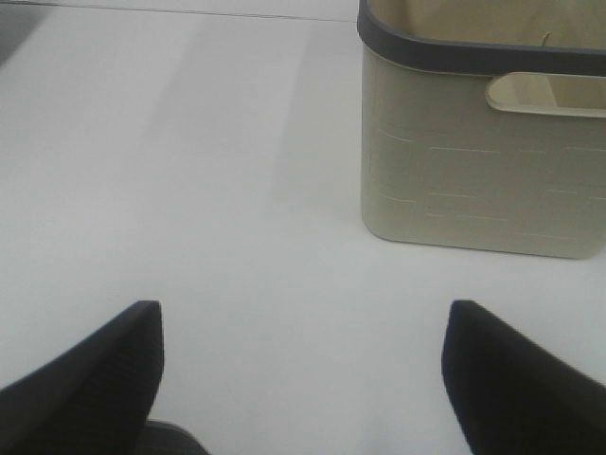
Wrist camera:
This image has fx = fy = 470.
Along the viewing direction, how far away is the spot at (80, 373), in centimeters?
About 8.2 cm from the camera.

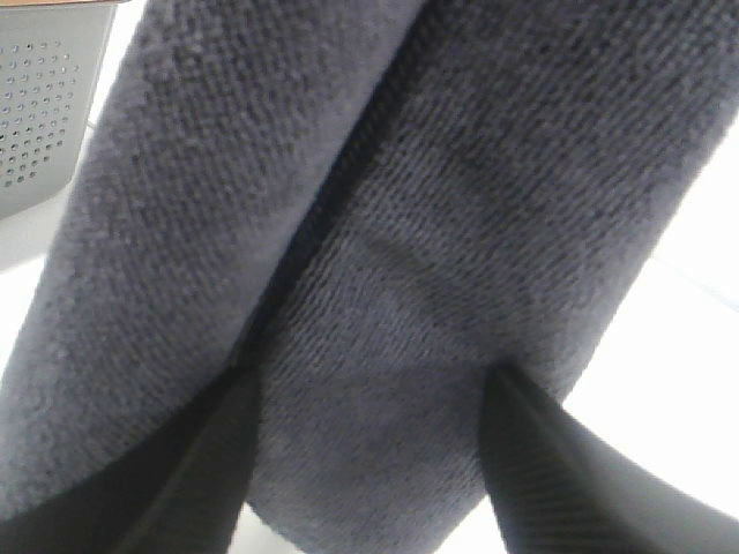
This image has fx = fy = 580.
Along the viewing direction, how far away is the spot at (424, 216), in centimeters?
About 10.1 cm from the camera.

